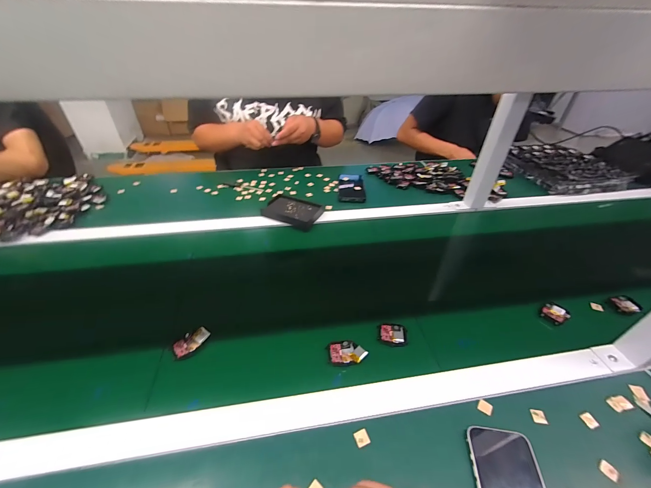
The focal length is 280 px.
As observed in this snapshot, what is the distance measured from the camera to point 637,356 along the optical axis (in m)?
0.414

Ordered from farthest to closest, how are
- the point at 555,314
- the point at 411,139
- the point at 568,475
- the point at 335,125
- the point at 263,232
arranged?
the point at 411,139 → the point at 335,125 → the point at 263,232 → the point at 555,314 → the point at 568,475

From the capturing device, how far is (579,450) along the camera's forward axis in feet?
1.114

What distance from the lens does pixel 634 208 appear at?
2.845 feet

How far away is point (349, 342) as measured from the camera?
0.434m

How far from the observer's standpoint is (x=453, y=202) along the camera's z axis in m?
0.779

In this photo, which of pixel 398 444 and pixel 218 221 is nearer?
pixel 398 444

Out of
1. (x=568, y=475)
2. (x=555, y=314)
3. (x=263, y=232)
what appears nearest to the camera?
(x=568, y=475)

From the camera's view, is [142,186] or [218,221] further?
[142,186]

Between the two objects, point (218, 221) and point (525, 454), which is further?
point (218, 221)

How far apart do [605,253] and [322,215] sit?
95.0 cm

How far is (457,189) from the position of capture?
82.6 centimetres

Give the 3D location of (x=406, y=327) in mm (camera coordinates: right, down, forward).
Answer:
(133, 137, 461)

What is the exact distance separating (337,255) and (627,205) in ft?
3.069

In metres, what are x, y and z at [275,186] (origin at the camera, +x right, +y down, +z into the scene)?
(-0.150, -0.174, 0.844)

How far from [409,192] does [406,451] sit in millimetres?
650

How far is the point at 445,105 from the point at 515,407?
110.6cm

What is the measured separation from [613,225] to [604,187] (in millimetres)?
139

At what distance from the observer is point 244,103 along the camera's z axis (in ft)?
2.977

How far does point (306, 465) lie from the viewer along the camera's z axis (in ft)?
1.065

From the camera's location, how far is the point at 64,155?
100.3 centimetres

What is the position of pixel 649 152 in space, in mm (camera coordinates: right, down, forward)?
(1105, -314, 960)

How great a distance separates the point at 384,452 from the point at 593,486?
0.758 ft
